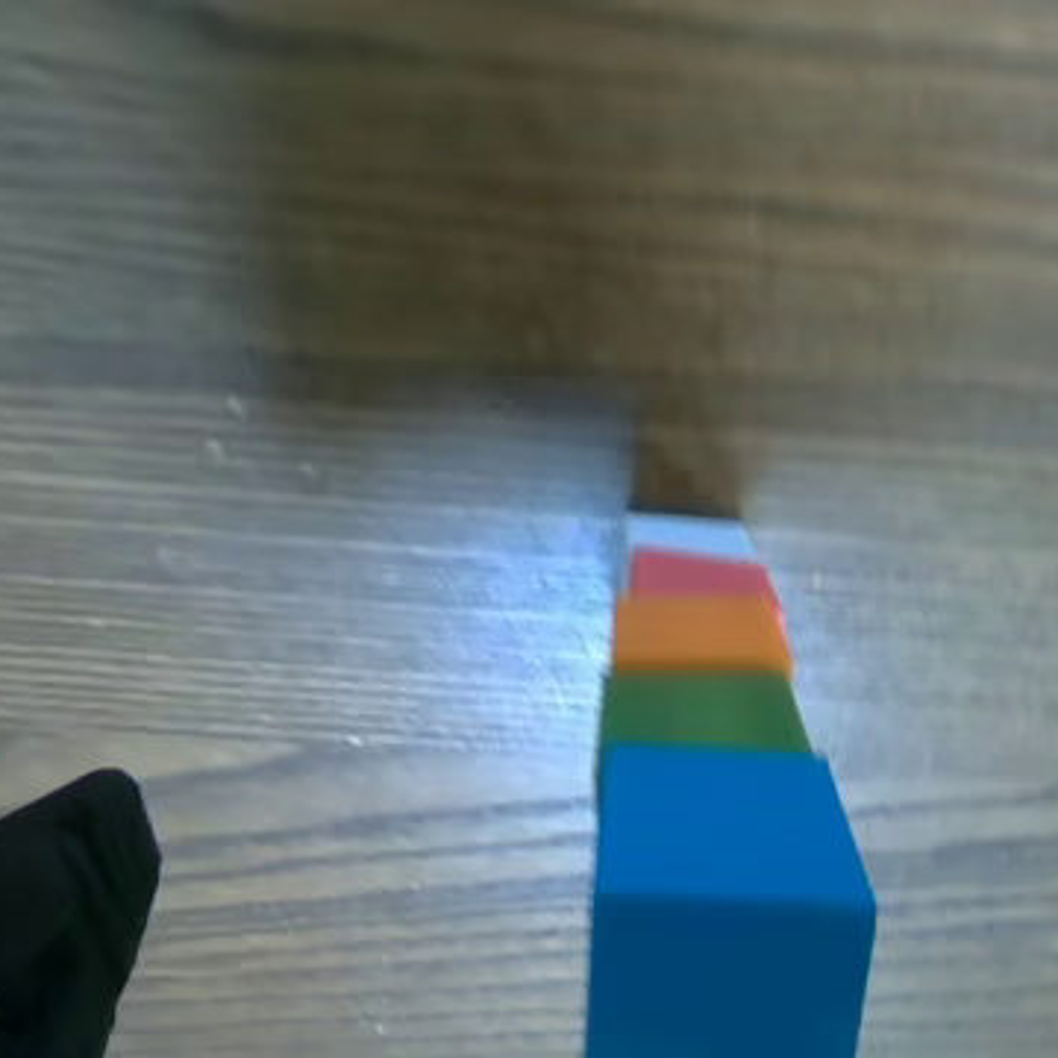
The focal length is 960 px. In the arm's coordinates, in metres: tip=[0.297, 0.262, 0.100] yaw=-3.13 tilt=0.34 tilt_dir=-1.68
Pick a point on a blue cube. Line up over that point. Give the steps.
Blue cube: at (730, 880)
Going straight down, the gripper lands at: (623, 803)
Error right in the image: about 0.010 m
Error up in the image: about -0.003 m
Image right, in the arm's axes = (cos(yaw), sin(yaw)) = (cos(-3.13), sin(-3.13)) = (-1.000, -0.012)
Image up, in the arm's axes = (-sin(yaw), cos(yaw)) = (0.012, -1.000)
Move = error right * image right + error up * image up = 0.010 * (-1.000, -0.012) + (-0.003) * (0.012, -1.000) = (-0.010, 0.003) m
Goal = tip + move = (0.297, 0.262) + (-0.010, 0.003) = (0.287, 0.265) m
Distance to move = sqrt((-0.010)^2 + 0.003^2) = 0.010 m
Lined up already (within 0.02 m)? 0.010 < 0.02, so yes
